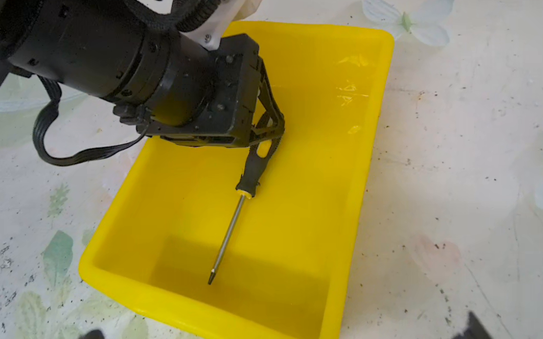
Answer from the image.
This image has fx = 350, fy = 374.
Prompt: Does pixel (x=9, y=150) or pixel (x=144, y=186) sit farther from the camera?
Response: Pixel (x=9, y=150)

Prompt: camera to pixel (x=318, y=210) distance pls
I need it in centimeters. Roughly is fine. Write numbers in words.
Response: Thirty centimetres

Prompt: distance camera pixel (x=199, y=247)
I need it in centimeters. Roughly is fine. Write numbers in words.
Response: Thirty-one centimetres

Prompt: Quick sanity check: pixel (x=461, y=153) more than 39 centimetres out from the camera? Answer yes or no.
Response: No

